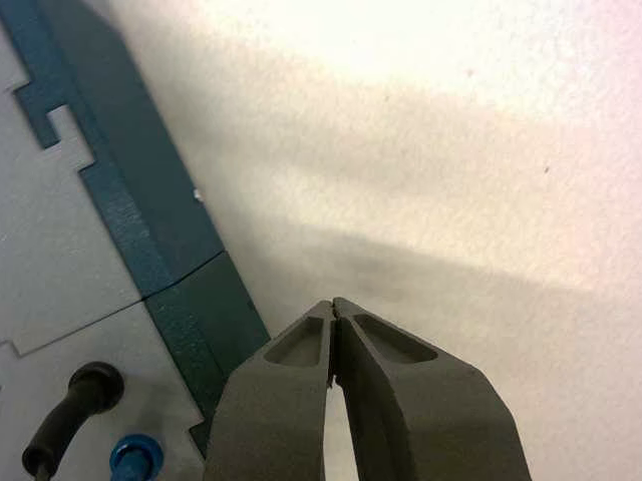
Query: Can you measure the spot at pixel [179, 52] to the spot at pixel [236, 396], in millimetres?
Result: About 148 mm apart.
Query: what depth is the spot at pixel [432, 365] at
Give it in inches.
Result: The spot at pixel [432, 365] sits about 3 in away.
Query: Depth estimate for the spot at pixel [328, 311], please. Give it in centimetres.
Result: About 12 cm.
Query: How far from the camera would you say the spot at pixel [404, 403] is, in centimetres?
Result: The camera is 7 cm from the spot at pixel [404, 403].
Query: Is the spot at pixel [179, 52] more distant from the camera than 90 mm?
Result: Yes.
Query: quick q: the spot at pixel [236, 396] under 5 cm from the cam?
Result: No.
